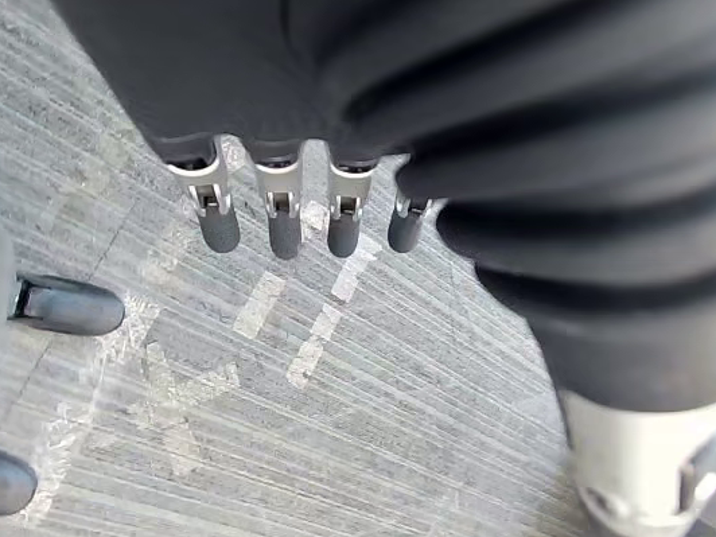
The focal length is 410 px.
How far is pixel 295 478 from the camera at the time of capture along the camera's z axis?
0.72 m

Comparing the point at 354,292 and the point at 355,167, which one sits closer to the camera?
the point at 355,167

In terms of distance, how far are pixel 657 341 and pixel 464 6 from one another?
0.06 m

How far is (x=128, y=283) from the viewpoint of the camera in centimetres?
59.6

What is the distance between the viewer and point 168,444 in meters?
0.62

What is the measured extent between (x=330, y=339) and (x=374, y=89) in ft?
2.29

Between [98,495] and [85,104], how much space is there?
54.3 cm

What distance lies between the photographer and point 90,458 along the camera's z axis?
22.83 inches

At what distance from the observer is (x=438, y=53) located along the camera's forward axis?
5.3cm

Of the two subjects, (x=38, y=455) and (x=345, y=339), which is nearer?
(x=38, y=455)

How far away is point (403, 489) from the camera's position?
2.717 ft

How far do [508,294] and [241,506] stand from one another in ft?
2.44

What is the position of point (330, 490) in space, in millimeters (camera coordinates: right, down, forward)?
(-49, 399, 753)

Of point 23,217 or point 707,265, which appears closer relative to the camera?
point 707,265

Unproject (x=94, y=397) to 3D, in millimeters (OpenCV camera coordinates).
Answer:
(-365, 178, 583)

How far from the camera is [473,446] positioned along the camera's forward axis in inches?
35.93

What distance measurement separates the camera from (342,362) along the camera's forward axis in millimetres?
752

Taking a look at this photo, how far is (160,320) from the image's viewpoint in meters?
0.61

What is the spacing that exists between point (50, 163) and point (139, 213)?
0.12 meters

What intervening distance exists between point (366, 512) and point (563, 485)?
0.59 metres

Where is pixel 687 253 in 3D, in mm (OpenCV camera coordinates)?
(46, -2, 57)

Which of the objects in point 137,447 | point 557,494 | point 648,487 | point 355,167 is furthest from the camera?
point 557,494

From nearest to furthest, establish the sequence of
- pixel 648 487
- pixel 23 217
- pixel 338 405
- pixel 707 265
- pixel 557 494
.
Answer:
pixel 707 265 < pixel 648 487 < pixel 23 217 < pixel 338 405 < pixel 557 494
